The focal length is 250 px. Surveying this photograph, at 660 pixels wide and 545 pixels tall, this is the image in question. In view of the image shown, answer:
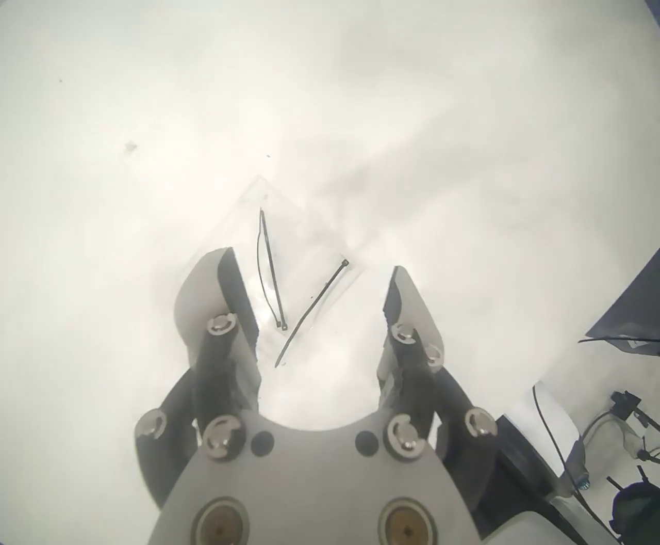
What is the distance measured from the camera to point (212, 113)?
7.30 inches

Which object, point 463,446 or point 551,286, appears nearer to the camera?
point 463,446

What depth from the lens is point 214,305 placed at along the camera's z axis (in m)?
0.09

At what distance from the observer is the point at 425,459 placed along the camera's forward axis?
56mm

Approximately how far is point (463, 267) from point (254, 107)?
8.60 inches

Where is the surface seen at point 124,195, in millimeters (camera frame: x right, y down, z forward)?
(-157, -61, 190)

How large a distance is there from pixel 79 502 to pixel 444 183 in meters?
0.49

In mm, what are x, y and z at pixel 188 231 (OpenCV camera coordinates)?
(-107, -33, 198)

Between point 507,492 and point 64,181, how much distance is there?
995 millimetres

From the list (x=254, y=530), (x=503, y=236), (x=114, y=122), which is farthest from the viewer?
(x=503, y=236)

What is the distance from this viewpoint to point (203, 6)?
0.17 meters

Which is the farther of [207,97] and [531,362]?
[531,362]

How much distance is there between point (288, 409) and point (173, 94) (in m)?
0.28

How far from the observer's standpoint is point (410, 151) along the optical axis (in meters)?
0.20

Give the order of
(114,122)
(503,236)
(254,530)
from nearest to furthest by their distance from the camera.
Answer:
(254,530)
(114,122)
(503,236)

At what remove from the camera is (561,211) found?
0.21m

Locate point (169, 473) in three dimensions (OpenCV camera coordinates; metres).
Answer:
(-0.039, 0.051, 0.060)

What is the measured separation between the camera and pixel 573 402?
1.01 meters

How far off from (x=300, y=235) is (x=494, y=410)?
0.26 metres

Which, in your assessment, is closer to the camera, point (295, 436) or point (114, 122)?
point (295, 436)

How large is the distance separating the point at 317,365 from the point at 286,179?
16.2 centimetres

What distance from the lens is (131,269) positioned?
0.20 metres

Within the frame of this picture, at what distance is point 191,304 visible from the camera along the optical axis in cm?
9.4
